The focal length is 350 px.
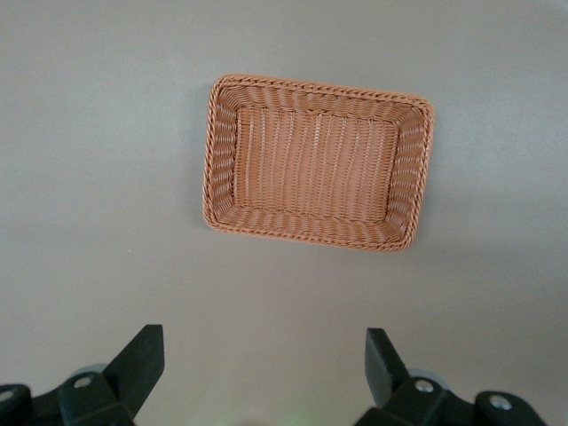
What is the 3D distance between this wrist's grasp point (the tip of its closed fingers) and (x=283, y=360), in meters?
0.542

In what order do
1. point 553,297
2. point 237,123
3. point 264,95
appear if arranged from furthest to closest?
1. point 553,297
2. point 237,123
3. point 264,95

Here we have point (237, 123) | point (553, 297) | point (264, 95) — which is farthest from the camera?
point (553, 297)

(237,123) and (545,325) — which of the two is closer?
(237,123)

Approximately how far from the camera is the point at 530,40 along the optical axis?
0.549m

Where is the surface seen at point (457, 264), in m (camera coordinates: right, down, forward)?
(0.308, 0.085, 0.618)

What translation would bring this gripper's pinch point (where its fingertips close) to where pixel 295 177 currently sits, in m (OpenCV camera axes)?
(0.025, -0.132, 0.436)

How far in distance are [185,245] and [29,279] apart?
1.029 ft

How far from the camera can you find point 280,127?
585 millimetres

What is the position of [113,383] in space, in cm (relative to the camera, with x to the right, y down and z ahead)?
(-5.8, 5.6, 11.4)

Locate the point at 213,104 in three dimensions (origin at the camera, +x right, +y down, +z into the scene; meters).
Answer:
(-0.112, -0.171, 0.522)

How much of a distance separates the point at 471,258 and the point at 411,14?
42.7 centimetres

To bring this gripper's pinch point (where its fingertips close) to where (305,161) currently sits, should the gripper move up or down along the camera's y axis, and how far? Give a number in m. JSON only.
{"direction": "up", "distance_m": 0.158}

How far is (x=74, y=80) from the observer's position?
1.912ft

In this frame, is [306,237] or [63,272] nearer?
[306,237]

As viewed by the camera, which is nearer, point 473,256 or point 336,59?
point 336,59

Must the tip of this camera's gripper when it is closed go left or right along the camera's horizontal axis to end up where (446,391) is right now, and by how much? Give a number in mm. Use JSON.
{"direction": "right", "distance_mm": 60}

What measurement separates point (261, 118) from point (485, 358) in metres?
0.609

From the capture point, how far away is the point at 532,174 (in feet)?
1.926

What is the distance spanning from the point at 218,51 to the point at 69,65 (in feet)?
0.842

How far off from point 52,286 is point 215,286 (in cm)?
31.4

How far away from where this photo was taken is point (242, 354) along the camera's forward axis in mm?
662

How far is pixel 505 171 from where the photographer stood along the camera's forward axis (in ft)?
1.928

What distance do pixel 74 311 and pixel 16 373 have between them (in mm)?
188

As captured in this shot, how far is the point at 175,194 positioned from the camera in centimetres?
61.3

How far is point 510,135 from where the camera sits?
1.893 ft

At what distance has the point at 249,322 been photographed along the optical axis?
65.1 cm
